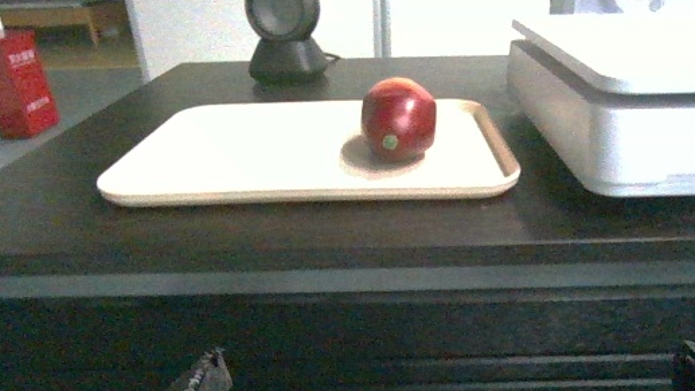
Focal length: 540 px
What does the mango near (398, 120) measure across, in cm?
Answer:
5.7 centimetres
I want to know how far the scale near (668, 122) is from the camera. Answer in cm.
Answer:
30.8 centimetres
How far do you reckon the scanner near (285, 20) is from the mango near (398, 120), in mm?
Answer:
370 millimetres
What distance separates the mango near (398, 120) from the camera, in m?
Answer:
0.399 metres
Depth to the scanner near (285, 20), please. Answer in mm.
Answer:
679 millimetres
